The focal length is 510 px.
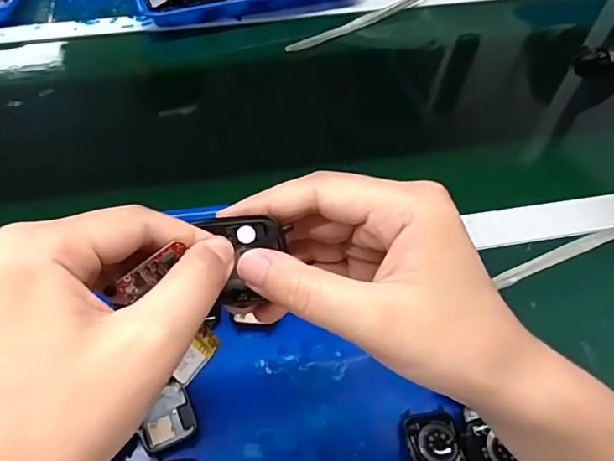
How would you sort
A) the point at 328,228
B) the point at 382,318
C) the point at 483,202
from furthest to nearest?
the point at 483,202
the point at 328,228
the point at 382,318

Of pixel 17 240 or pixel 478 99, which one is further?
pixel 478 99

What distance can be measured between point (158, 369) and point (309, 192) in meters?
0.087

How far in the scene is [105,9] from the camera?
71.7 cm

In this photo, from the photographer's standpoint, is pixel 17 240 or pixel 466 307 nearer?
pixel 17 240

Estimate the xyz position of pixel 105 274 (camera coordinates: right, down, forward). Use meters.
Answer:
(-0.070, 0.015, 0.168)

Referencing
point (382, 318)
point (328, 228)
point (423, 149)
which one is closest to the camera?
point (382, 318)

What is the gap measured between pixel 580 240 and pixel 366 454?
0.286 m

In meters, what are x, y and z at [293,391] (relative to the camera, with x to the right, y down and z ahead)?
(-0.011, 0.112, 0.354)

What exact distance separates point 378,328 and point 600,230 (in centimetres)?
37.5

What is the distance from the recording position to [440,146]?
82.30 inches

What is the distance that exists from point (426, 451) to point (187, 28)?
0.604m

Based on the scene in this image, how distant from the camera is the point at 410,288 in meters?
0.187

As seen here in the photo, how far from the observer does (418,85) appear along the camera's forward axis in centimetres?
209.5

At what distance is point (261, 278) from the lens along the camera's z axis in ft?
0.626

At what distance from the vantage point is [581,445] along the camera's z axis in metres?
0.210

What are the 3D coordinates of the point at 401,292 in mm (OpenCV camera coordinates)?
(33, 22, 186)

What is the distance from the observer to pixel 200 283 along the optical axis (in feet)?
0.533

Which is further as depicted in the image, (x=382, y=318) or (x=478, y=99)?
(x=478, y=99)

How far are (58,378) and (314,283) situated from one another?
0.089 m

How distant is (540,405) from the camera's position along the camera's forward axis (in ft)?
0.655

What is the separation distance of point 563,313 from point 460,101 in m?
1.459

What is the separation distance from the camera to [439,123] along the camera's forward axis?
79.66 inches
